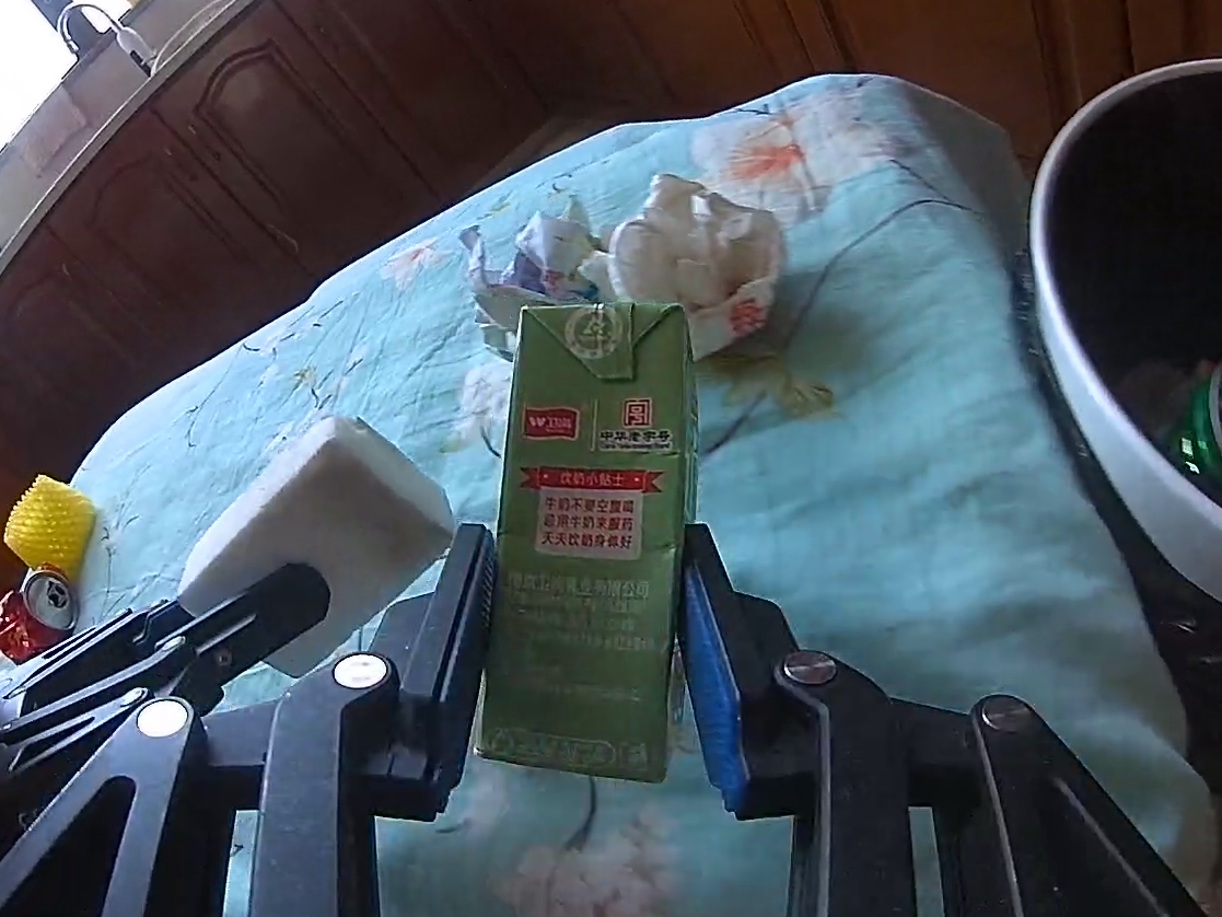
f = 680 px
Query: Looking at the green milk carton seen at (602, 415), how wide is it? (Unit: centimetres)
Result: Just about 3.2 centimeters.
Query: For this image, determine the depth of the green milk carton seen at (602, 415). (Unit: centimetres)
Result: I'd estimate 11.8 centimeters.
